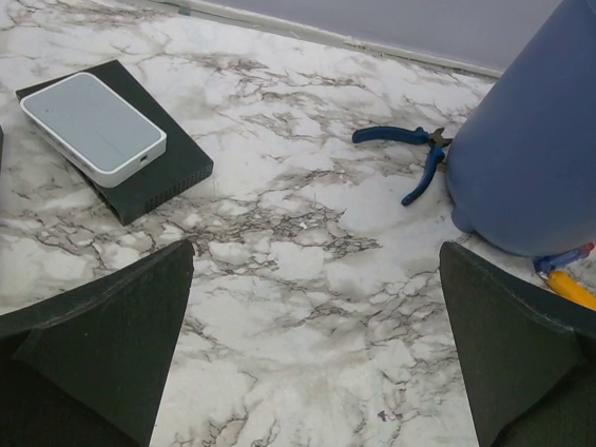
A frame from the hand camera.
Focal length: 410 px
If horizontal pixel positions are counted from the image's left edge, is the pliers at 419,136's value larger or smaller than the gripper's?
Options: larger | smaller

larger

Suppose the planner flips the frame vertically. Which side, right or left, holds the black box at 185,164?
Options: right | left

left

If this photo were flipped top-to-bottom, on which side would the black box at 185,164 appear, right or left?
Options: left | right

left

